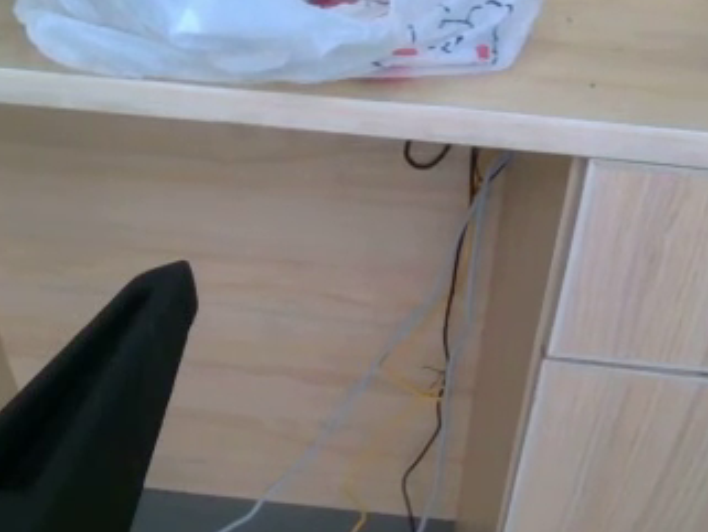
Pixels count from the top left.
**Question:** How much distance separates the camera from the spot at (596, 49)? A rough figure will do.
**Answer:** Depth: 42 cm.

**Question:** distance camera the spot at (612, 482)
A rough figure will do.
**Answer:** The camera is 47 cm from the spot at (612, 482).

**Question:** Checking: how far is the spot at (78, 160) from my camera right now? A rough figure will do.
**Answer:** Looks like 94 cm.

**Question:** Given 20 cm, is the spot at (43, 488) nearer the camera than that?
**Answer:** Yes.

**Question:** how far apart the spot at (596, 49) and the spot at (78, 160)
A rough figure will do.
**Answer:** 71 cm or so.

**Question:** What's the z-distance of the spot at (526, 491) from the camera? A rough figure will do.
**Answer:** It's 48 cm away.

